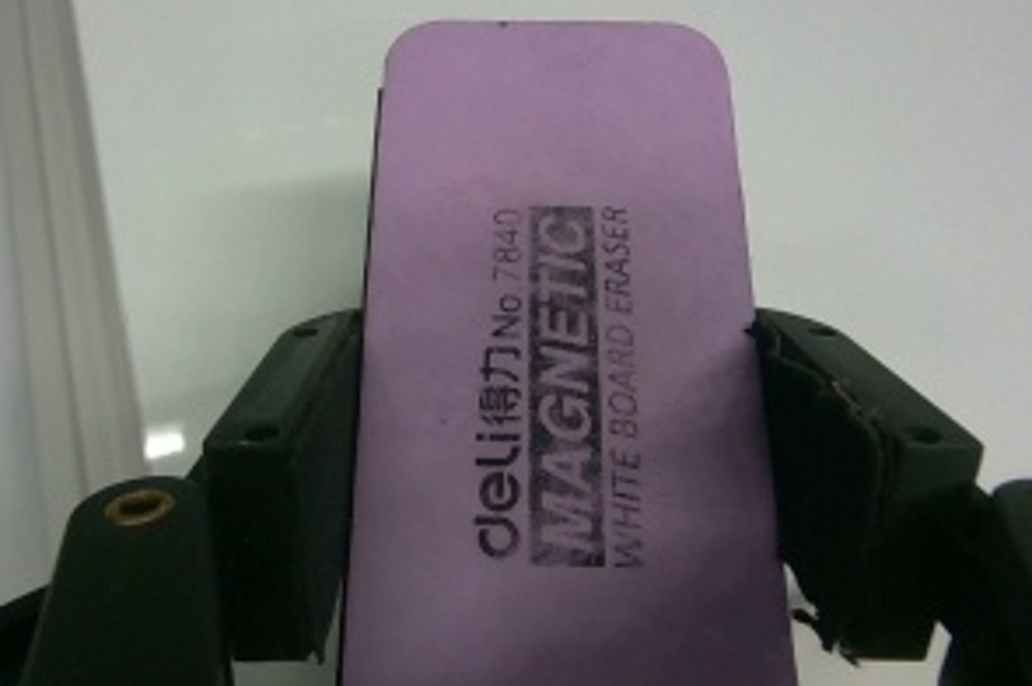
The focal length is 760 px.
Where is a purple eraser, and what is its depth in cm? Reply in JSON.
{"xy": [568, 635], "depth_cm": 7.6}
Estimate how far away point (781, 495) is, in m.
0.081
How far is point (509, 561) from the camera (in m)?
0.078
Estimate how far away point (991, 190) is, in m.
0.193
